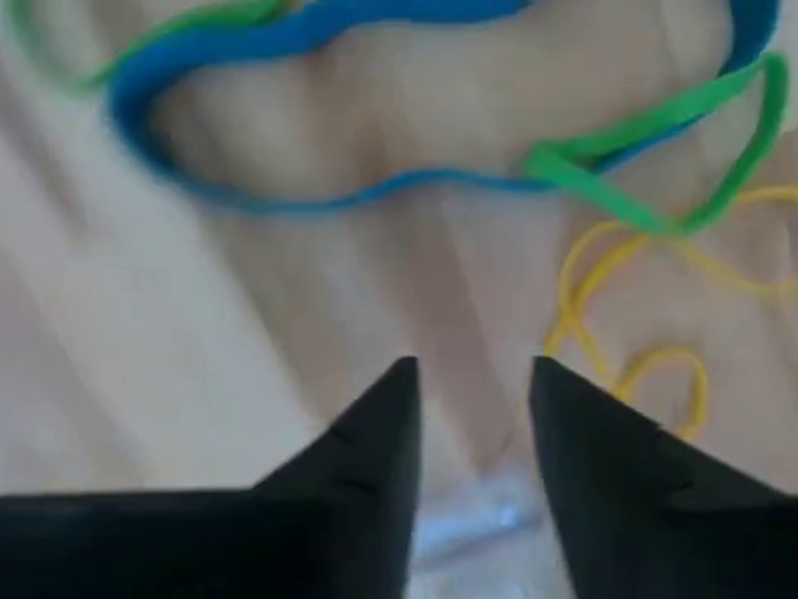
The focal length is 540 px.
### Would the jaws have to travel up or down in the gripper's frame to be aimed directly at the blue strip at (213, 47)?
up

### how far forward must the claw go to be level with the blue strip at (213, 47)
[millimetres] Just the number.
49

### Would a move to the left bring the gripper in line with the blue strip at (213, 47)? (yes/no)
yes

